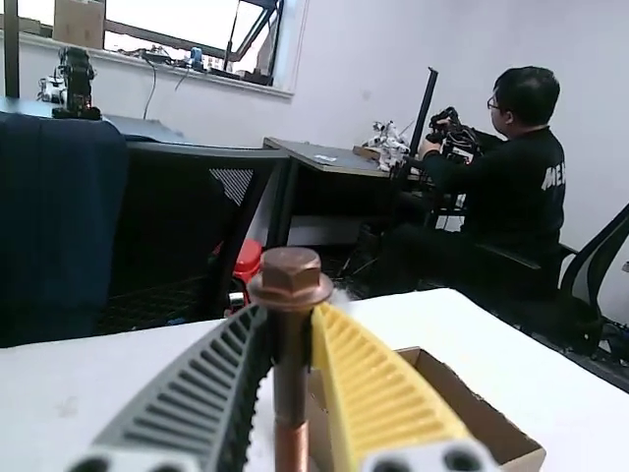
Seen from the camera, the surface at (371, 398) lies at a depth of 8.6 cm.
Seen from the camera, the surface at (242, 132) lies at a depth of 174.9 cm.
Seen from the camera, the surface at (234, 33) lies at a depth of 156.4 cm.
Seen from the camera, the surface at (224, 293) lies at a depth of 59.9 cm.
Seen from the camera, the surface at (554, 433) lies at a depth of 43.2 cm.
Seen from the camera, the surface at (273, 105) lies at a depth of 177.7 cm.
